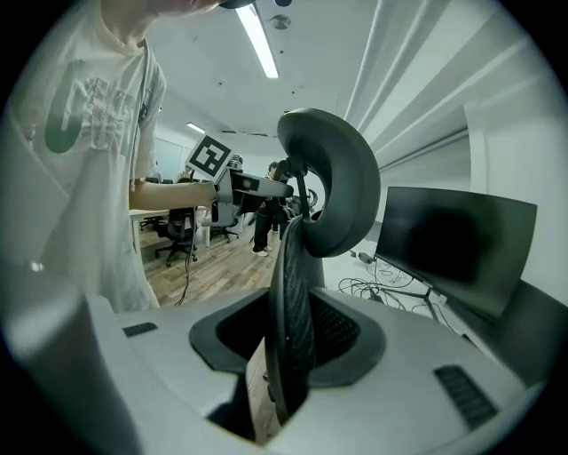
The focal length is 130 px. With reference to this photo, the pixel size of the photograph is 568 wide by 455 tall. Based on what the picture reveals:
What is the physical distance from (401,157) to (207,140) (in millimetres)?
1778

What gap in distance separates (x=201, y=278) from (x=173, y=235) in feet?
2.080

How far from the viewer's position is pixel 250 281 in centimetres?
149.7

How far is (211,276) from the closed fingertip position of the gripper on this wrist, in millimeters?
1661

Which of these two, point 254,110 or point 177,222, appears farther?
point 254,110

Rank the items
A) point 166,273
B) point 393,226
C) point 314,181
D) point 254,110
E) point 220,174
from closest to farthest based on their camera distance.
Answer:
point 220,174 → point 393,226 → point 166,273 → point 254,110 → point 314,181

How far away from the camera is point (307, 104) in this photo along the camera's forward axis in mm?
2313

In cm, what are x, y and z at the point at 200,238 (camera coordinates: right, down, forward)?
(-156.1, 25.6, 222.6)

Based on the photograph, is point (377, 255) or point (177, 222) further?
point (177, 222)

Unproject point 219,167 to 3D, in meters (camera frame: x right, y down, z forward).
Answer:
(-0.098, -0.086, 0.181)

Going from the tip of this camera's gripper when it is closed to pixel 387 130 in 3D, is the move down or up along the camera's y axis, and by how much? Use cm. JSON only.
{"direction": "up", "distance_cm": 99.5}

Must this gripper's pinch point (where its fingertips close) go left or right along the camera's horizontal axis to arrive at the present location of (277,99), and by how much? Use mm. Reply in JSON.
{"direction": "left", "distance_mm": 167}

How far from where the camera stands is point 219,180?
0.191 m

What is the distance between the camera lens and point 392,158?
4.037 feet

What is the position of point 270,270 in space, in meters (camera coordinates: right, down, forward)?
(-0.204, 0.631, 1.785)

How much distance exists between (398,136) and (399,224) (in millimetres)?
1102

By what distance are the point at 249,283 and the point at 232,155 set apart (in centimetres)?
154.2

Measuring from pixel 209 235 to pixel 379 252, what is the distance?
7.809 ft

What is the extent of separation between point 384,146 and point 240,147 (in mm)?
4808

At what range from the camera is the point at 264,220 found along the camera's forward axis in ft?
6.516

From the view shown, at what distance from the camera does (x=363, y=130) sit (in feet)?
3.788

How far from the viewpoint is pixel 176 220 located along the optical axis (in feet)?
4.434

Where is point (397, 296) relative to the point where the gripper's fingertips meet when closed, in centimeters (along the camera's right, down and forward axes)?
(45.9, 23.6, 30.4)

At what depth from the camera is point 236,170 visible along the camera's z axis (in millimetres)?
201

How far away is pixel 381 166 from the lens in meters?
1.572

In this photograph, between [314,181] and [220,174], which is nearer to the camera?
[220,174]

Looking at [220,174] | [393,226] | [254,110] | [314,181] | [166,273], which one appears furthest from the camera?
[314,181]
